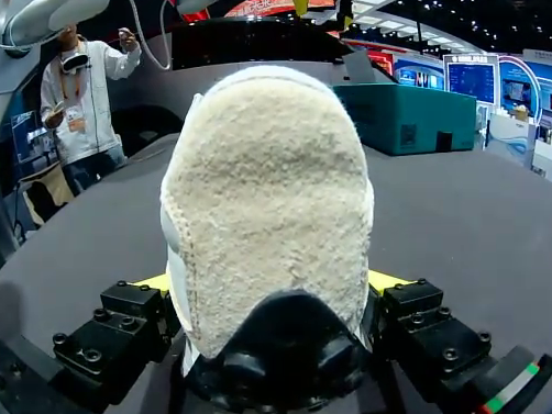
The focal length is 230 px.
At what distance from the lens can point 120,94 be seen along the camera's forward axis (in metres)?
2.021

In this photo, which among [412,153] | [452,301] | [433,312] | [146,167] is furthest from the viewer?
[146,167]

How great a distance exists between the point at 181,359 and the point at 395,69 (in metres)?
6.281

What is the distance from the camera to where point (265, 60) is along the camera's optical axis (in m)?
2.206

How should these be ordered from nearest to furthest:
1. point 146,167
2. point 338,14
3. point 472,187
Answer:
point 472,187 → point 338,14 → point 146,167

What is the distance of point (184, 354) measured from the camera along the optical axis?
9.5 cm

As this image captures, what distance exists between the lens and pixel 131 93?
2049mm

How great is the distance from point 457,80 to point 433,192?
7065mm

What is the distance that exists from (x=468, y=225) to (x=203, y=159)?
255 mm

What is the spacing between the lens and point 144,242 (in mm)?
202

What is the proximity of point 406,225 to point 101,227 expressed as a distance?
33.7 cm

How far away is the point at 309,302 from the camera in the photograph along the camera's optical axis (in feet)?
0.145

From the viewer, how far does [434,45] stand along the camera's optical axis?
4.221m

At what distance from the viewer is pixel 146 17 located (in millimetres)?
1945

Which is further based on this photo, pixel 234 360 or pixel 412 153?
pixel 412 153

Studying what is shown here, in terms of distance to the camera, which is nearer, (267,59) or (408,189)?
(408,189)

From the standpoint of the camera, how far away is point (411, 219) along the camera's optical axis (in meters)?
0.209

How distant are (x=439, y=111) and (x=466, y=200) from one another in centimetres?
26.1

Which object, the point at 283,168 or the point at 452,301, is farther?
the point at 452,301

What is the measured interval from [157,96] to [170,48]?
0.583 metres

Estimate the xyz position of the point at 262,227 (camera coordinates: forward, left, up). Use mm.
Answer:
(46, 3, -4)

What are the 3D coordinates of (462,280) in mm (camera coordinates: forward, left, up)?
(125, -136, -58)

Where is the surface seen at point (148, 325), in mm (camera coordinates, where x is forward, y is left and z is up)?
(66, 44, -43)
